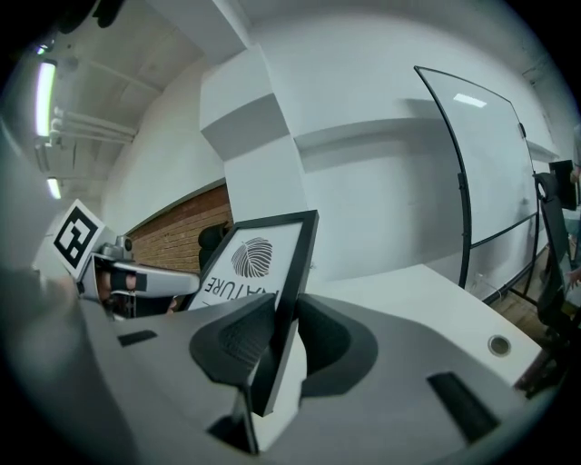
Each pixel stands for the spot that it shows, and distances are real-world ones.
* **pixel (322, 163) / pixel (374, 282) distance:** 664 millimeters
* **pixel (400, 164) camera range:** 617 millimeters
* **true distance pixel (400, 164) to pixel (414, 252):** 522 millimeters
* **pixel (374, 282) or pixel (229, 245) in front:** Pixel (229, 245)
* **farther from viewpoint pixel (303, 130) vs pixel (322, 163):** Pixel (322, 163)
